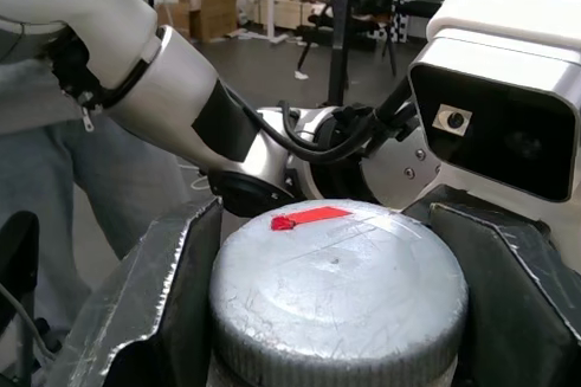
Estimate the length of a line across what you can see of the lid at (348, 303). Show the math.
Actual span ≈ 4.3 cm
Opposite edges: (212, 309), (466, 299)
Span in pixels = sqrt((466 - 212)^2 + (309 - 299)^2) = 254 px
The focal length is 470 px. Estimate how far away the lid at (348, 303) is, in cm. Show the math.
Distance from the camera = focal length * actual span / span in pixels = 470 * 4.3 / 254 = 8.0 cm
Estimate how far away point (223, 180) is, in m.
0.299
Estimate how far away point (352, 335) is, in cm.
7.0
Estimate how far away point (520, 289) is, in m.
0.069
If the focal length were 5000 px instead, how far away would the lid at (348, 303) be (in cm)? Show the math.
Distance from the camera = focal length * actual span / span in pixels = 5000 * 4.3 / 254 = 84.6 cm
